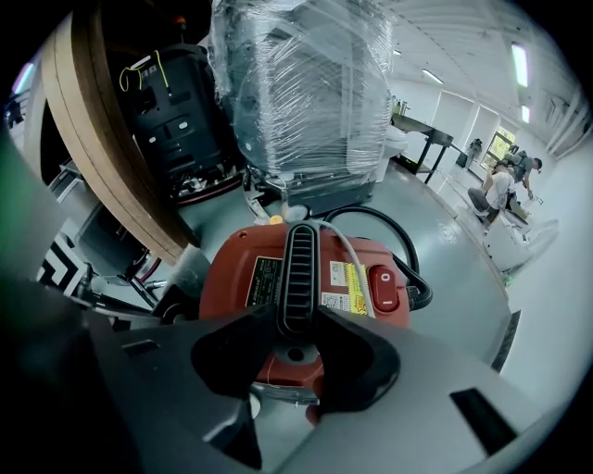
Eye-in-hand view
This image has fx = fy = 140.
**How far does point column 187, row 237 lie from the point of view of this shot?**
~569 millimetres

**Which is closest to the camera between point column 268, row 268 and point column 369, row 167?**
point column 268, row 268

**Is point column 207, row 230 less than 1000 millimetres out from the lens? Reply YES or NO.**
YES

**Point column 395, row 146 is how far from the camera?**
~708 millimetres

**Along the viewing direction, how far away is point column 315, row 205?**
~686 millimetres

